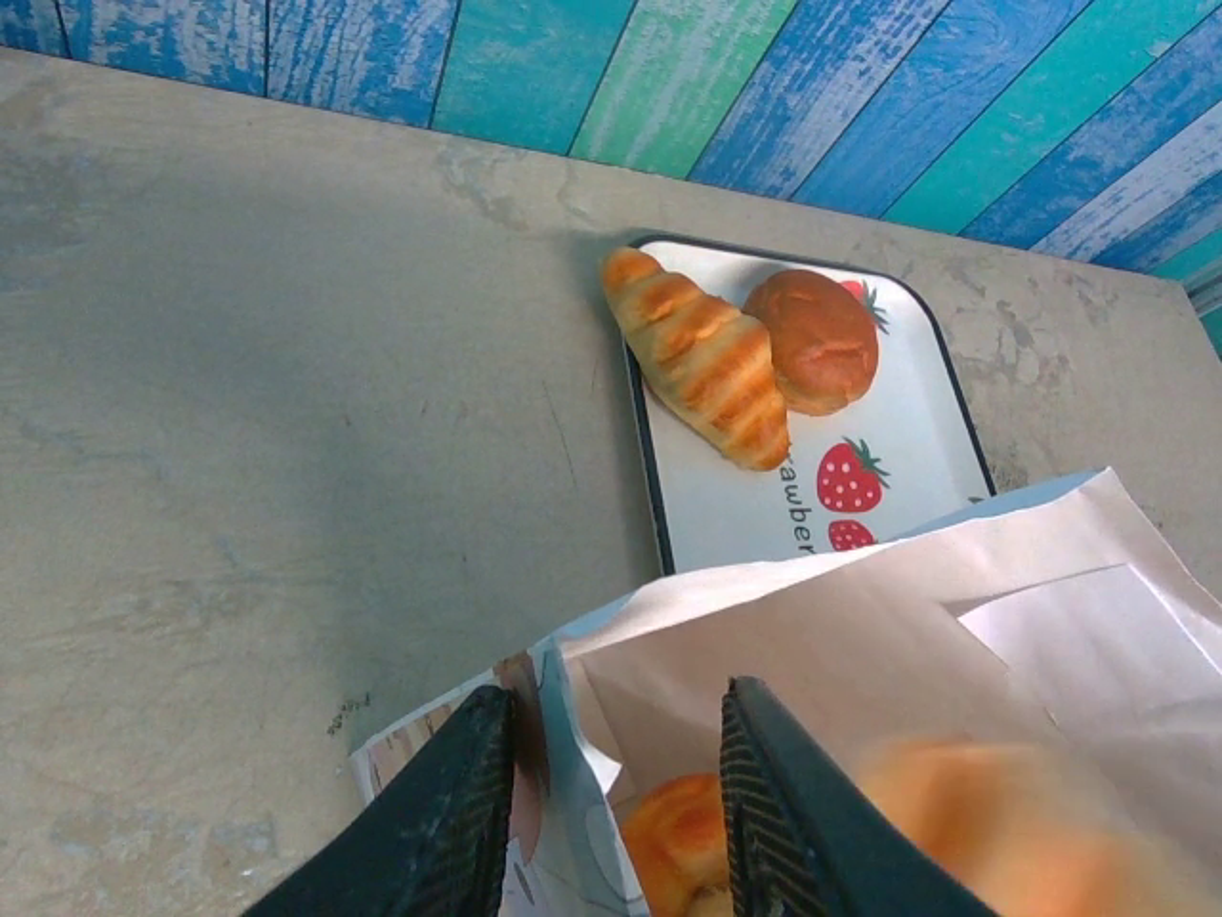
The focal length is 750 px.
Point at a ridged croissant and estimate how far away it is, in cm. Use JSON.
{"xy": [697, 354], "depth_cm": 39.9}
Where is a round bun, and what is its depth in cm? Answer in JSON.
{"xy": [810, 339], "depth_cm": 44.6}
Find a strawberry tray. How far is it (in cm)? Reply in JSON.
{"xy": [745, 518], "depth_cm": 43.0}
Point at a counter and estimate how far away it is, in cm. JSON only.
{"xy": [249, 421], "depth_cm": 34.1}
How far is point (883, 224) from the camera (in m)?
0.608
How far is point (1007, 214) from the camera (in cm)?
65.7
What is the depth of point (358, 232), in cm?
40.4
